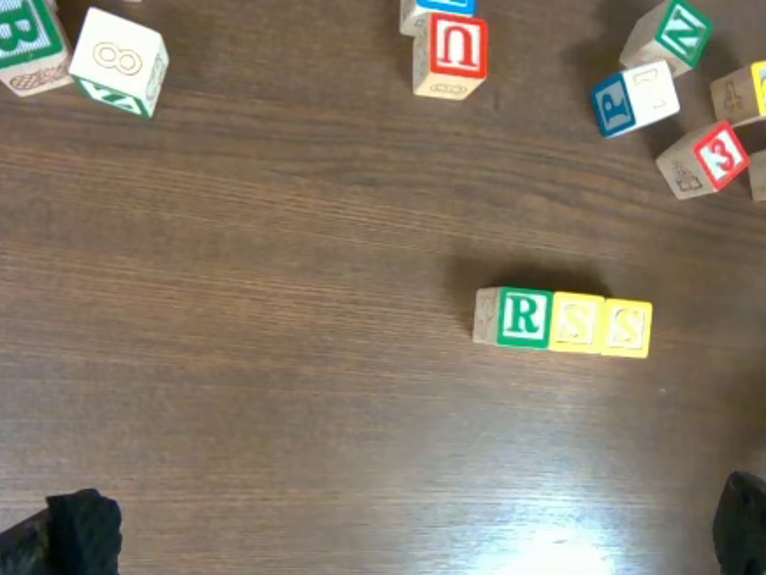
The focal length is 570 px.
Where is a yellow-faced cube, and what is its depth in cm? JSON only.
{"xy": [577, 315], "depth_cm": 29.9}
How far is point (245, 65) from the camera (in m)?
0.284
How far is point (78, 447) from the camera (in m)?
0.269
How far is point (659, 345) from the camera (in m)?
0.350
